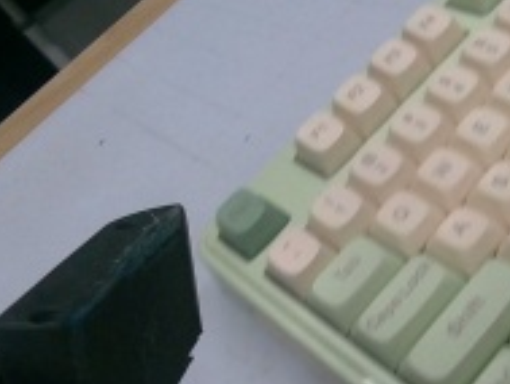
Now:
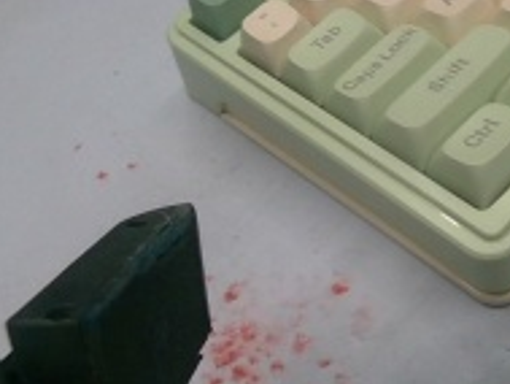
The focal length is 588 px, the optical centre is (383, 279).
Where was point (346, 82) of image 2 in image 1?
[369, 319]
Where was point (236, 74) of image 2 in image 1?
[264, 299]
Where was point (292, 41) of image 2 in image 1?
[316, 272]
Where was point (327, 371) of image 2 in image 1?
out of view
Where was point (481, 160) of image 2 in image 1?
out of view
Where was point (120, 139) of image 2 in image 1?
hidden
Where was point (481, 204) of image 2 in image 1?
out of view
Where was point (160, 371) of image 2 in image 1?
on the gripper
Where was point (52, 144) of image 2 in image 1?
hidden
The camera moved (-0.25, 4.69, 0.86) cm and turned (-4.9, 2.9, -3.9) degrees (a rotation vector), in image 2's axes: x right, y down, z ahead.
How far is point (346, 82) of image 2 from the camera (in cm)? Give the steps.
Same point in image 1: (369, 319)
Lens distortion: small
Corrected for the turn = (369, 319) rotated by (4.9, -2.9, 3.9) degrees = (338, 267)
Parallax in y = 267 - 82 = 185 px
Pixels from centre = 267 - 279 = -12 px
Depth = (focal length * move down - pixels from centre * move ahead) / parallax = (588 * 4.69 - (-12) * 0.86) / 185 = (2757.72 - (-10.32)) / 185 = 2768.04 / 185 = 15.0 cm
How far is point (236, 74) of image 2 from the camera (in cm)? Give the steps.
Same point in image 1: (264, 299)
Lens distortion: small
Corrected for the turn = (264, 299) rotated by (4.9, -2.9, 3.9) degrees = (233, 239)
Parallax in y = 239 - 74 = 165 px
Pixels from centre = 239 - 279 = -40 px
Depth = (focal length * move down - pixels from centre * move ahead) / parallax = (588 * 4.69 - (-40) * 0.86) / 165 = (2757.72 - (-34.4)) / 165 = 2792.12 / 165 = 16.9 cm
